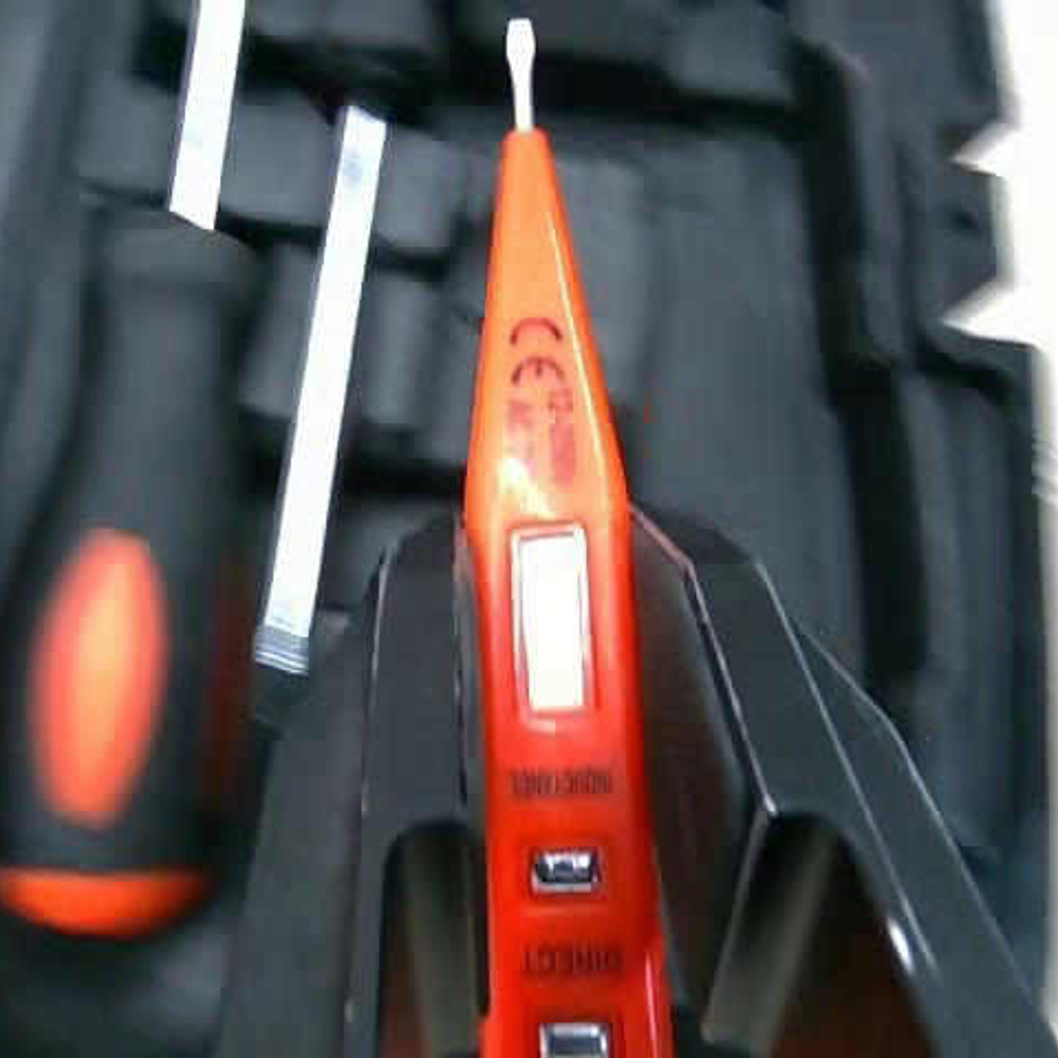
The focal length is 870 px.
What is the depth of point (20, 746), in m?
0.101
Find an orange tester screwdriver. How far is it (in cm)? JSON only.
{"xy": [578, 990], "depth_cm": 7.9}
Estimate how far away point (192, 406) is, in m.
0.122
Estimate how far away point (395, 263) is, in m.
0.136
